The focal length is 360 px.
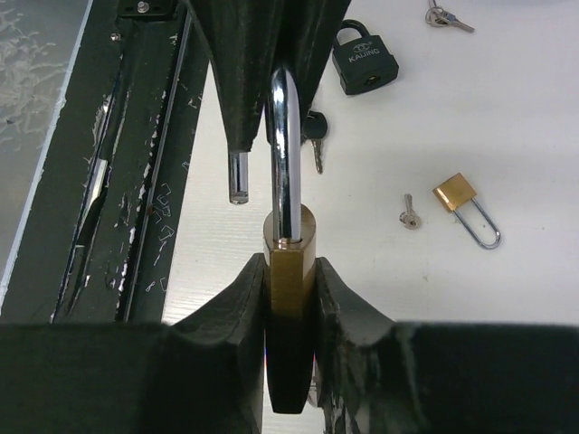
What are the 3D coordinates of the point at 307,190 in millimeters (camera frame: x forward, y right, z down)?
(348, 14, -30)

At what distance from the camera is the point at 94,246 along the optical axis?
352 mm

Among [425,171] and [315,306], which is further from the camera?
[425,171]

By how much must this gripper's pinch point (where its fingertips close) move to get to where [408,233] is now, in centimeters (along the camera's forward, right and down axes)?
(17.7, 10.7, -0.7)

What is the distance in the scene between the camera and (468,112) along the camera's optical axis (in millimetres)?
353

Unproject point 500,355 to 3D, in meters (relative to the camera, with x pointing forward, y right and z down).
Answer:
(0.032, 0.019, 0.012)

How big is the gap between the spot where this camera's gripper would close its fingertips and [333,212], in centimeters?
19.6

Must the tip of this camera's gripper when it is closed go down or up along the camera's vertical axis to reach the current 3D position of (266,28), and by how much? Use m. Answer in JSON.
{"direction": "up", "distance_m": 0.061}

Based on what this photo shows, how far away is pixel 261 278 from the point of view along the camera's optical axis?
0.118m

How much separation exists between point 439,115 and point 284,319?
328 millimetres

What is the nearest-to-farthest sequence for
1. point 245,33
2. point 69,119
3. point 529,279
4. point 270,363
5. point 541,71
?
point 245,33 < point 270,363 < point 529,279 < point 541,71 < point 69,119

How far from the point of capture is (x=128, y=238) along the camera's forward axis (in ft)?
1.151

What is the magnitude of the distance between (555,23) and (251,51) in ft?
1.453

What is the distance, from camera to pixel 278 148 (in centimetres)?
9.1

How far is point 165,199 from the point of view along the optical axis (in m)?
0.379

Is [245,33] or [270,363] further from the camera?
[270,363]

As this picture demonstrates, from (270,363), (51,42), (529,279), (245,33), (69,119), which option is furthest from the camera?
(51,42)

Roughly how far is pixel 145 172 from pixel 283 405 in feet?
1.059

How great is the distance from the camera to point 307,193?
0.347 metres

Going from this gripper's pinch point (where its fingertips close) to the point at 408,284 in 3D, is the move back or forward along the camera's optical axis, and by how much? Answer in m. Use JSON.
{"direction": "forward", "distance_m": 0.165}

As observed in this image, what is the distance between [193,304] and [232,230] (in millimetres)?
78

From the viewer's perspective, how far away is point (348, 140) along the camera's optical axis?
358 mm

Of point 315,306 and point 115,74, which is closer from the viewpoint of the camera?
point 315,306

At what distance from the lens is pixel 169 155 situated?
39.4 centimetres

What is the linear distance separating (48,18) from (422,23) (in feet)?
1.495

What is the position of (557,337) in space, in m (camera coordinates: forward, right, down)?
(0.033, 0.025, 0.011)

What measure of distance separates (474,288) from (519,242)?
0.060 metres
